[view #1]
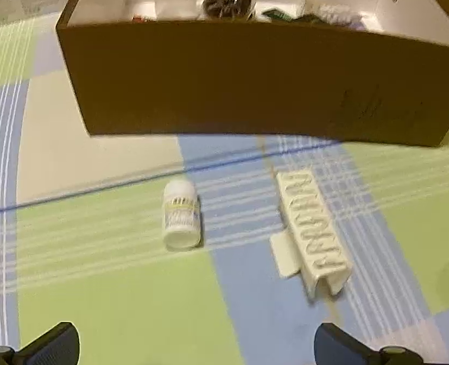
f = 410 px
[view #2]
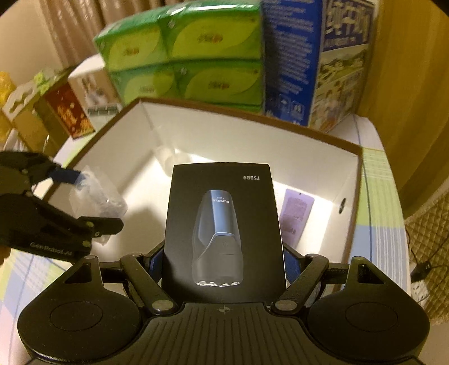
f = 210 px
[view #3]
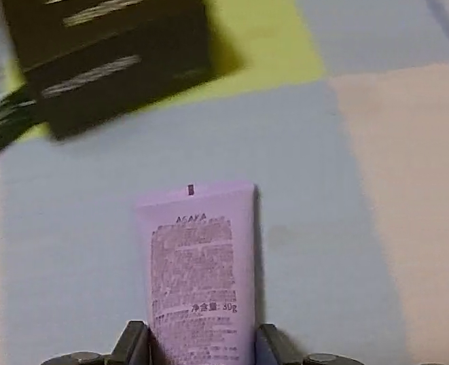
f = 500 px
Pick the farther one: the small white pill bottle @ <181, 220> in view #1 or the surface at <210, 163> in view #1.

surface at <210, 163> in view #1

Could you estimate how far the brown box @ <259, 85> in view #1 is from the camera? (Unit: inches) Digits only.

12.0

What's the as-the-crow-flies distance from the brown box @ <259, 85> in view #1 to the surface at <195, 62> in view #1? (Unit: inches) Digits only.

2.1

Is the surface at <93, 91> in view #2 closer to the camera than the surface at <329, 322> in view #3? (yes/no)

No

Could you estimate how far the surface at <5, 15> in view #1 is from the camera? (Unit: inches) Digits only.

17.9

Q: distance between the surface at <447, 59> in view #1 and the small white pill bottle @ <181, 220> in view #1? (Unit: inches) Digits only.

9.4

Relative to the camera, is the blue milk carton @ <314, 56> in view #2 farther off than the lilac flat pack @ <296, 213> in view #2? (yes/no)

No

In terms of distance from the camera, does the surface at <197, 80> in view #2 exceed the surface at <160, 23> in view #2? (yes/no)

Yes

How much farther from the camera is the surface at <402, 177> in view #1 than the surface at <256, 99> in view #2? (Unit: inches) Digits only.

2.0

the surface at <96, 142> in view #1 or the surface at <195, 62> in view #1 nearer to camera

surface at <195, 62> in view #1

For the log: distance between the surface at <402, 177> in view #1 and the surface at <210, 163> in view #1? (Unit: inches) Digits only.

6.7

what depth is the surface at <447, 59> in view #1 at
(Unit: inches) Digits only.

10.8

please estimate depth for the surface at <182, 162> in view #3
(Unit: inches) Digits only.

8.0

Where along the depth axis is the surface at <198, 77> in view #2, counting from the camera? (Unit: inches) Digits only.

10.8

